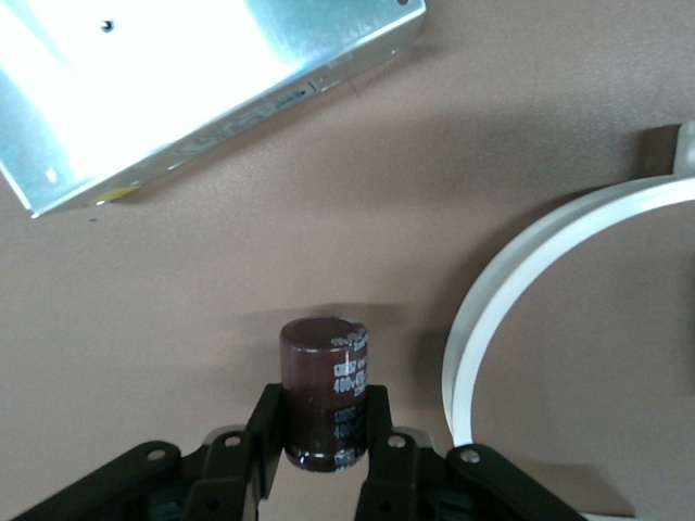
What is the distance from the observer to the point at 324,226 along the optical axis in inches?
6.44

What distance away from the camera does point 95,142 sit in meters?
0.12

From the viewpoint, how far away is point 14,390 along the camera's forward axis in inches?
7.41

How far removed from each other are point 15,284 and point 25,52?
0.10 metres

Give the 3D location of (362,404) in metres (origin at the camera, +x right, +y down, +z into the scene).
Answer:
(0.004, 0.047, 0.143)

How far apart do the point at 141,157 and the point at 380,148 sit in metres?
0.08

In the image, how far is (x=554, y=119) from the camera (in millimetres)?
150

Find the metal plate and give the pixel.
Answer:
(164,77)

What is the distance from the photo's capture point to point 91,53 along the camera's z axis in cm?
11.5

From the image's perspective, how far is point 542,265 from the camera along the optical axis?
0.14 metres

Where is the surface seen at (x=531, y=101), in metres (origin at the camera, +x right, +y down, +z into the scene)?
(0.064, -0.058, 0.149)

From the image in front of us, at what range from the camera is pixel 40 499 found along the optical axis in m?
0.20

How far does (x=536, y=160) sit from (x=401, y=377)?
0.333 ft

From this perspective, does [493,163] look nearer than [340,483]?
Yes

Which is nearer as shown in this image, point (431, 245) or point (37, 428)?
point (431, 245)

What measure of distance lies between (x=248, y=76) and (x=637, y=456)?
218mm

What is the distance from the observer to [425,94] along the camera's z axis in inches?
5.89

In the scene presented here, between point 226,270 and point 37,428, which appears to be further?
point 37,428
